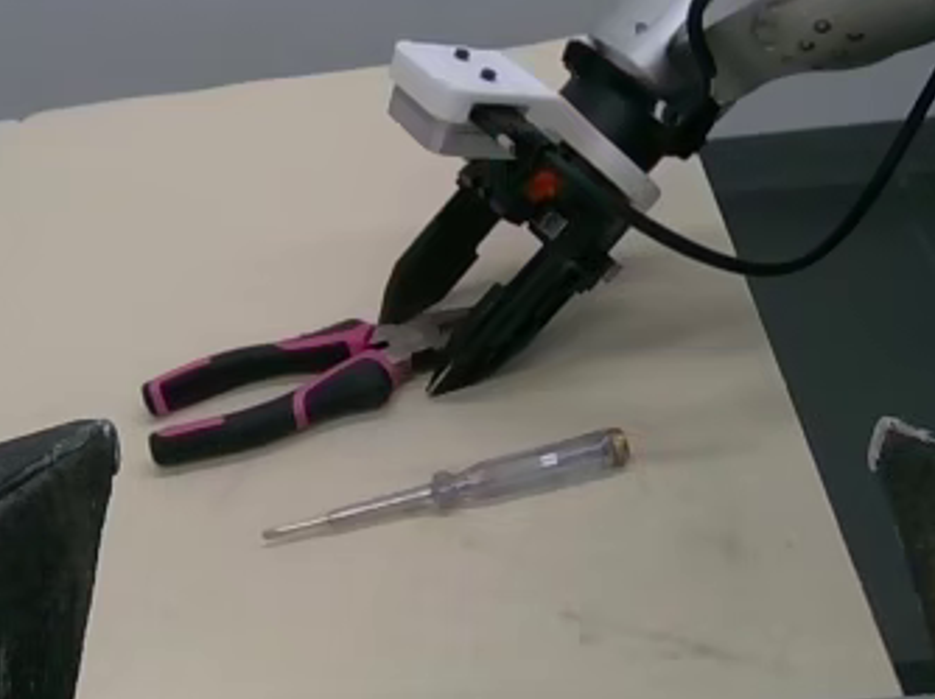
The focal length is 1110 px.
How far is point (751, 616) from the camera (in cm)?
33.4
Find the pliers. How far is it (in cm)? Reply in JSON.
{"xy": [359, 359], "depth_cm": 43.2}
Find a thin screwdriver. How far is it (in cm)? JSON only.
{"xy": [541, 471], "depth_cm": 38.9}
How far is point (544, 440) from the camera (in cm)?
40.6
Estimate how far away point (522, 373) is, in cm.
43.7
